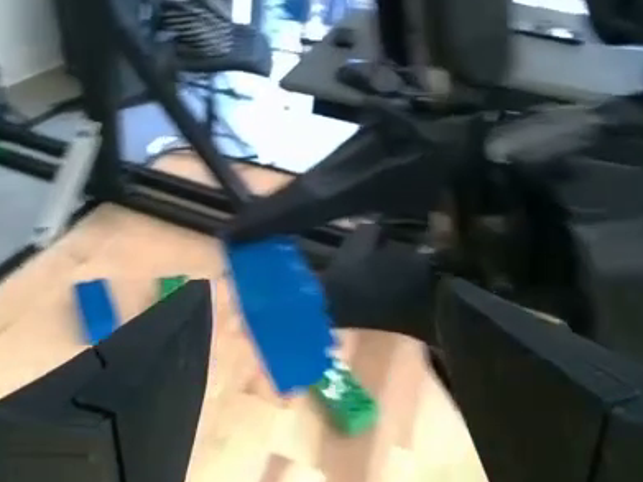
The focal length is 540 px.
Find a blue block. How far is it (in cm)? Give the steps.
Position in the image: (282, 303)
Opposite edges: (246, 325), (322, 294)
Span in pixels = √((322 - 246)² + (325 - 294)²) = 82 px
True span ≈ 2.4 cm
Depth = focal length × true span / span in pixels = 540 × 2.4 / 82 = 15.8 cm
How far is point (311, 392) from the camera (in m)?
0.46
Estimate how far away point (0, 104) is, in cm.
75.9
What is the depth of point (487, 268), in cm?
20.4
